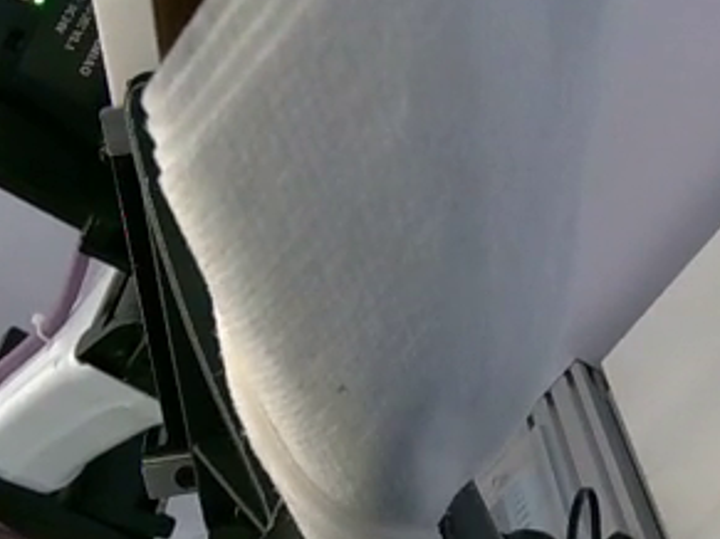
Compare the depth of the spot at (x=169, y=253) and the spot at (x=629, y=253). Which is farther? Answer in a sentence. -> The spot at (x=629, y=253) is further away.
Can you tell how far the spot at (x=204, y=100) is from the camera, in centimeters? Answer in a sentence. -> It's about 6.6 cm away.
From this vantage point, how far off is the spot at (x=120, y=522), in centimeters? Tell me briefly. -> 52.7 cm, roughly.
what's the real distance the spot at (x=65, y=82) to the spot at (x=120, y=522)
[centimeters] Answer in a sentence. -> It's about 33.1 cm.
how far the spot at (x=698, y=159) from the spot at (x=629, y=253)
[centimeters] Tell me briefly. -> approx 9.9 cm
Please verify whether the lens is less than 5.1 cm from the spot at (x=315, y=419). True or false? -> false
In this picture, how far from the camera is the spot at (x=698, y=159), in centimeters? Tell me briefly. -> Maybe 79.5 cm.
